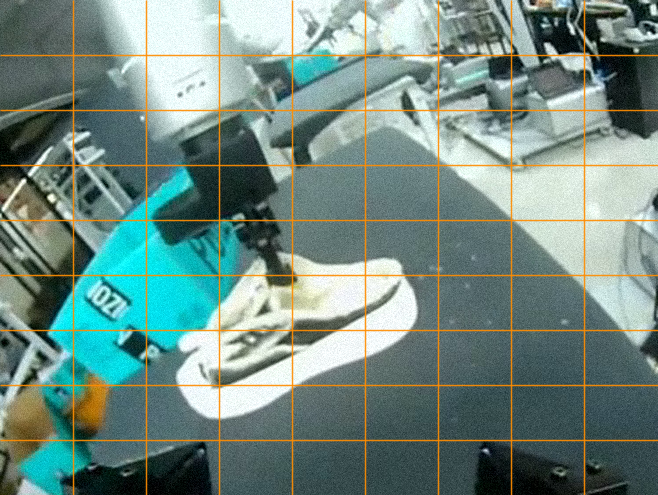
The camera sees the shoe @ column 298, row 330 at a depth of 0.31 m.
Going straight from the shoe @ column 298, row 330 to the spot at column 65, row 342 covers 0.45 m.
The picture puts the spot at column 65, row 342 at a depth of 0.49 m.
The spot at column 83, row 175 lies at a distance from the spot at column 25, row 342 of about 2.23 m.
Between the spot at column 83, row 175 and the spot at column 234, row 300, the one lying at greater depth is the spot at column 83, row 175.
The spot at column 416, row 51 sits 4.20 m from the camera.
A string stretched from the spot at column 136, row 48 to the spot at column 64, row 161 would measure 4.35 m.
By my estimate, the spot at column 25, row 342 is 1.83 m from the camera.
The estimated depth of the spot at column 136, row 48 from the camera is 0.23 m.
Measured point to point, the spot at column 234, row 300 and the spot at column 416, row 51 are 4.77 m apart.
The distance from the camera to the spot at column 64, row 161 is 3.39 m.
